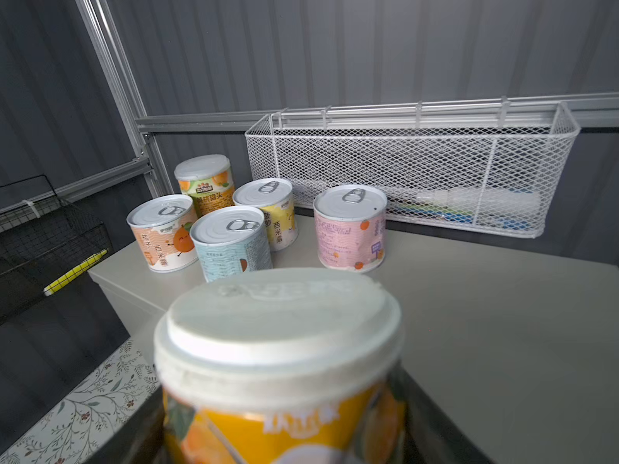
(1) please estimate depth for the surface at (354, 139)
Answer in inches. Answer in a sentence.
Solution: Seen from the camera, the surface at (354, 139) lies at a depth of 12.8 inches.
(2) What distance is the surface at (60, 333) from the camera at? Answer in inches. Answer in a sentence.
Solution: The range from the camera to the surface at (60, 333) is 22.4 inches.
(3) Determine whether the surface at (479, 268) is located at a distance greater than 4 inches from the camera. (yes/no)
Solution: Yes.
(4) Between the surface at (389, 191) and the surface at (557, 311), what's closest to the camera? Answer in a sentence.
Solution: Out of the surface at (389, 191) and the surface at (557, 311), closest to the camera is the surface at (557, 311).
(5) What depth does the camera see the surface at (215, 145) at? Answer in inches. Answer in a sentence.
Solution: From the viewpoint of this photo, the surface at (215, 145) is 23.3 inches away.
